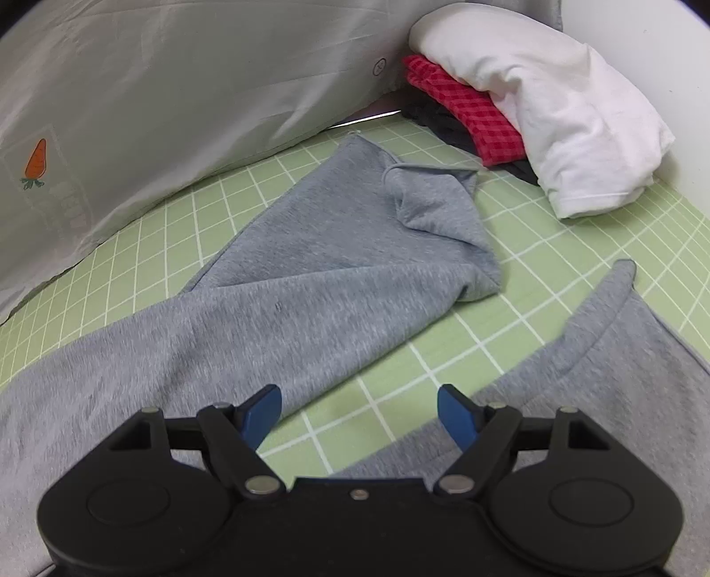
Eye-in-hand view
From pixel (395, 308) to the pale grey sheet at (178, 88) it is 0.326 meters.
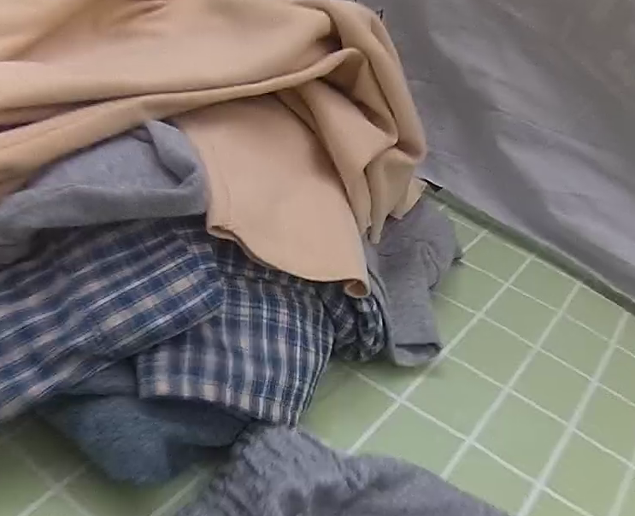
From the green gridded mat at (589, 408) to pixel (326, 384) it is 0.142 meters.
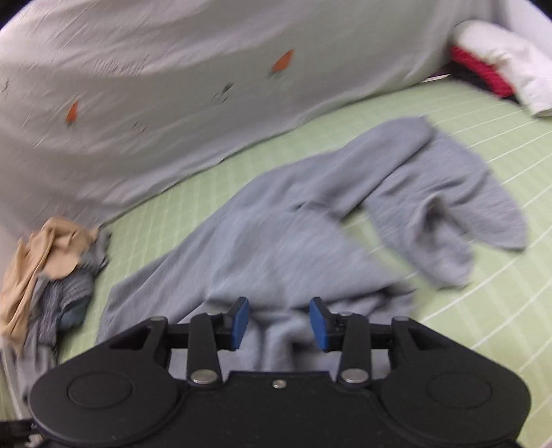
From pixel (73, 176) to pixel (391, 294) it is 0.734 meters.
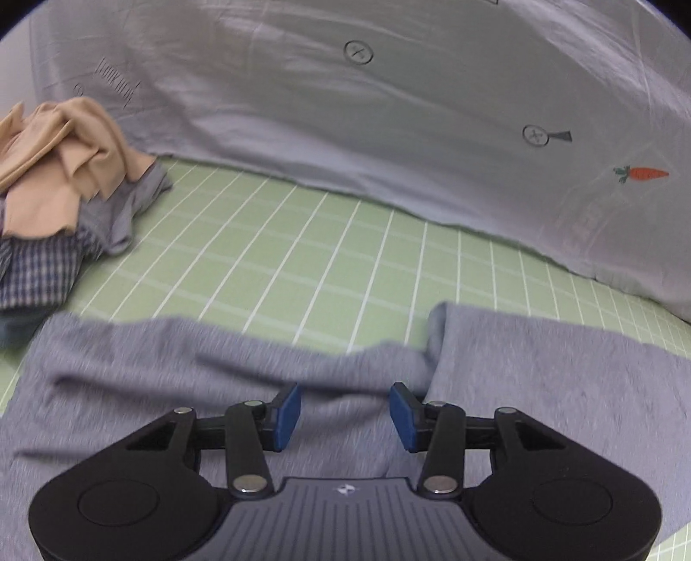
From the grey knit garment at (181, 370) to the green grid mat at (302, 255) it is 0.147 meters.
